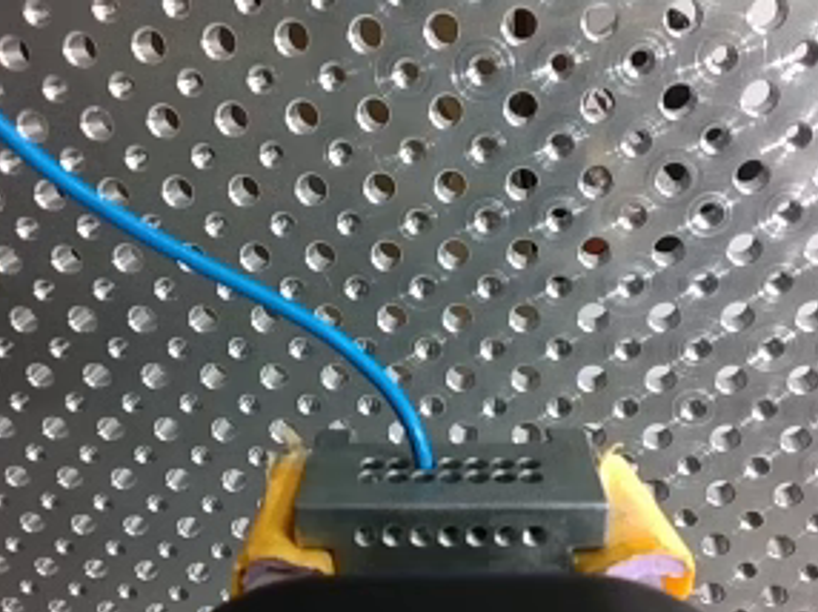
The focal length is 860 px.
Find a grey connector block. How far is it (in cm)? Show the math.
Pixel: (496, 513)
Edges: (298, 503), (604, 503)
Span in pixels = 604 - 298 = 306 px
True span ≈ 4.0 cm
Distance = focal length × true span / span in pixels = 860 × 4.0 / 306 = 11.2 cm
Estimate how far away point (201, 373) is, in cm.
27.9
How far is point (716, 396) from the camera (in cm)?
25.9
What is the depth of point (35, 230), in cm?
26.8
